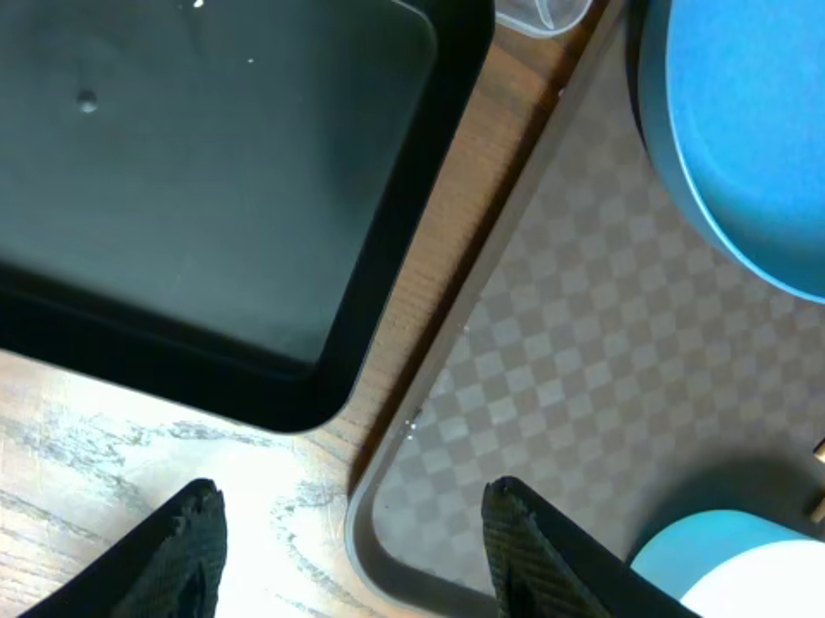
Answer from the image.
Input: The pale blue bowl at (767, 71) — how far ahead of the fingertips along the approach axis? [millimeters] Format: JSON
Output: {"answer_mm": 200}
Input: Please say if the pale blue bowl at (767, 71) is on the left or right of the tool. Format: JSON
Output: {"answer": "right"}
